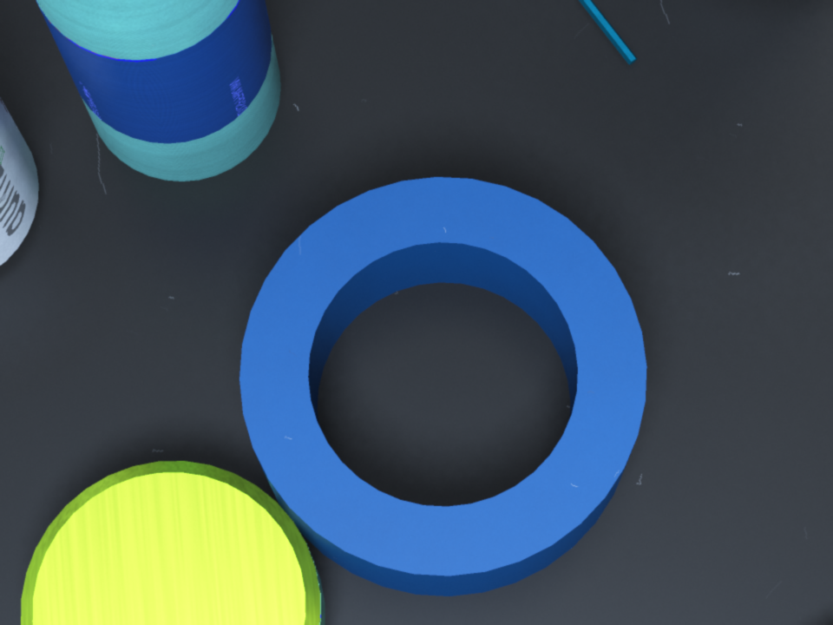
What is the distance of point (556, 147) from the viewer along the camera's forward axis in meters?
0.780

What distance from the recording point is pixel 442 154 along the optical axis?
2.558 feet

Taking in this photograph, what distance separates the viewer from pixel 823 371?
76.2 cm

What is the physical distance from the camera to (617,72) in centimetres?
78.5

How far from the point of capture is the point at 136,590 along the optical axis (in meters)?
0.715

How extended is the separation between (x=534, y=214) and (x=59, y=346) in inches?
6.01

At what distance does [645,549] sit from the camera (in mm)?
751

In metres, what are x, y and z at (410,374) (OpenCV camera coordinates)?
(-0.002, 0.019, 0.764)

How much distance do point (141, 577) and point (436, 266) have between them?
126 mm

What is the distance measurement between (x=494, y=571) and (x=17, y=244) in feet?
0.589

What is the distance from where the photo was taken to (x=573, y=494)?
707 millimetres

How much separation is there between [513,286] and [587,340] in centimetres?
4.1

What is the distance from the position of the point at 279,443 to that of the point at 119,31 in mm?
132

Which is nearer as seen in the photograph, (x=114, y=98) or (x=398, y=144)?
(x=114, y=98)

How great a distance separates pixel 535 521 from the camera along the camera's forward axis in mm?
705

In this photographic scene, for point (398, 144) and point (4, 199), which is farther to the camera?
point (398, 144)

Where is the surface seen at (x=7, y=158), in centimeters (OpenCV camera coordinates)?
(-11.6, -4.4, 72.1)

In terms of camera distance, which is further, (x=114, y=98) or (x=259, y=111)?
(x=259, y=111)

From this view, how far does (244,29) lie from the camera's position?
69.1 centimetres

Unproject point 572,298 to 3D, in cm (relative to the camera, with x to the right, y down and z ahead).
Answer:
(4.4, -0.4, 71.9)

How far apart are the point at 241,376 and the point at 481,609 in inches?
4.04
